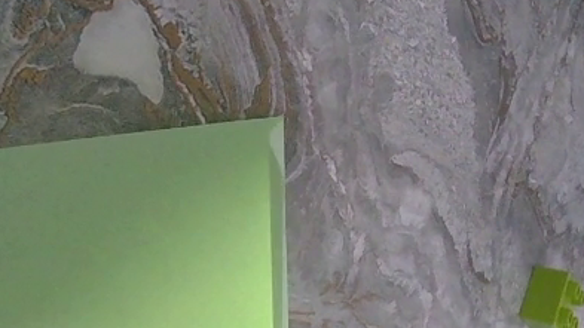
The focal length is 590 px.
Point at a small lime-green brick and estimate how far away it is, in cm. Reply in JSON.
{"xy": [553, 291], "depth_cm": 32.1}
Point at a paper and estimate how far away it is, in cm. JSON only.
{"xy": [75, 296], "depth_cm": 11.5}
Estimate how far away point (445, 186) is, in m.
0.232
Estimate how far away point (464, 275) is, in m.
0.262
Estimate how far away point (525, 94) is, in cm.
27.9
